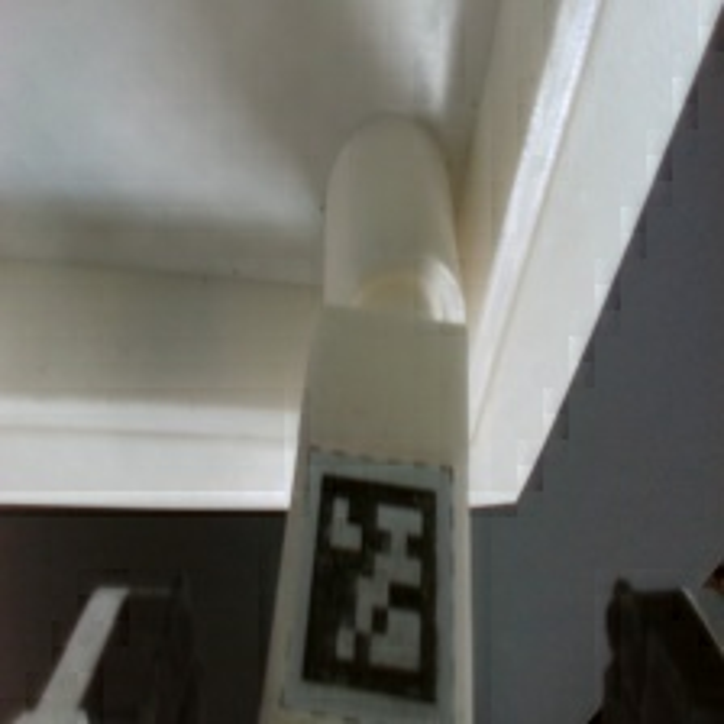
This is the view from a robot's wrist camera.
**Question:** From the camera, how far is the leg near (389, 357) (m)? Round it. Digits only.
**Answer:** 0.10

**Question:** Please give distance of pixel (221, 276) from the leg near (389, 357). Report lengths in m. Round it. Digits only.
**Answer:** 0.06

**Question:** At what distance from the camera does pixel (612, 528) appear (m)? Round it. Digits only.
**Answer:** 0.23

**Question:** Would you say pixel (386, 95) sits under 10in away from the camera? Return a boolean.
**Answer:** true

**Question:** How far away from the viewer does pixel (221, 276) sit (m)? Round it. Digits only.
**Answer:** 0.14

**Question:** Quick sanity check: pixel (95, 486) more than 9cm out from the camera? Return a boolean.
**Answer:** true

